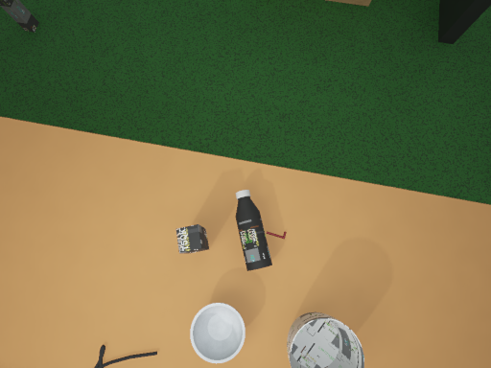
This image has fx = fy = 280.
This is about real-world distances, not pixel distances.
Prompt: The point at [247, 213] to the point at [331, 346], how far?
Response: 30 cm.

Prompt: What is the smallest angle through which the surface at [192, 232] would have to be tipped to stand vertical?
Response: 90 deg.

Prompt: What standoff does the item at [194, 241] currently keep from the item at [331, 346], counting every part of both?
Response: 21 cm.

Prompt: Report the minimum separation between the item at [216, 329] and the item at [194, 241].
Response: 10 cm.

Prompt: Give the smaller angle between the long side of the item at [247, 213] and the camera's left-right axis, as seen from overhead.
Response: 77 deg.

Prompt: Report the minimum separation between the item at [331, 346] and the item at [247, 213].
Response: 10 cm.

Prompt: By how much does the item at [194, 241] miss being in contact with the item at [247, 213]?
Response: 7 cm.

